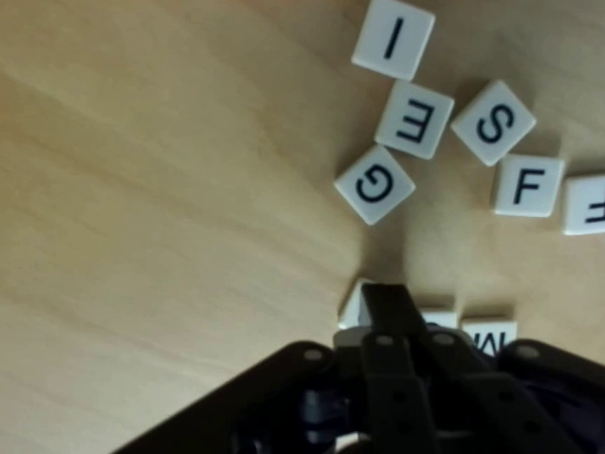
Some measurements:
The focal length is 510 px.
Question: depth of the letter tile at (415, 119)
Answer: That's 15.0 cm.

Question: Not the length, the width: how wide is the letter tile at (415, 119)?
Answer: It measures about 1.9 cm.

